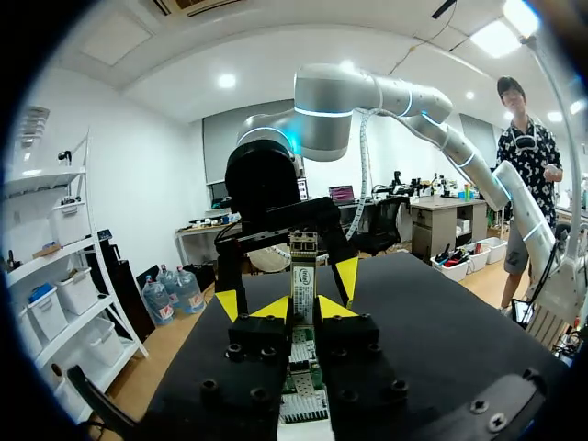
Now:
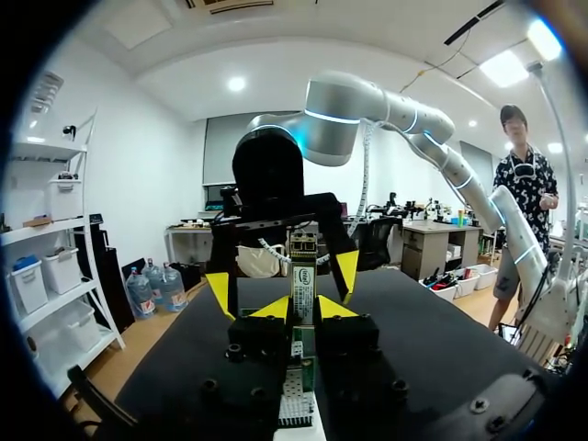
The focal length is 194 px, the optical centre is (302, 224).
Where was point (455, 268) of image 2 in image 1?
[465, 243]
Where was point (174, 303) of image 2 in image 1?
[191, 305]
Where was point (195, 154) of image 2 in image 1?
[194, 155]
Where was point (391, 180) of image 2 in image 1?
[394, 157]
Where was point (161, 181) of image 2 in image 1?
[164, 187]
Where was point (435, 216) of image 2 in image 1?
[441, 191]
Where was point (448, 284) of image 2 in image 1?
[460, 260]
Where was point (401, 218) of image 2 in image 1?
[407, 196]
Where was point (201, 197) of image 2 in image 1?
[206, 196]
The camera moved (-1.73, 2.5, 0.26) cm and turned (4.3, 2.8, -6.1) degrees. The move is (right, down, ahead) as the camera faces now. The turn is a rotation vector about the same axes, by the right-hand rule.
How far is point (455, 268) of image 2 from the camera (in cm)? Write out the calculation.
In image 1: (465, 243)
Lens distortion: too large to triangulate
Depth ≈ 174.2 cm
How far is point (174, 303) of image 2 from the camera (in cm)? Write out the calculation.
In image 1: (191, 305)
Lens distortion: too large to triangulate
Depth ≈ 145.9 cm
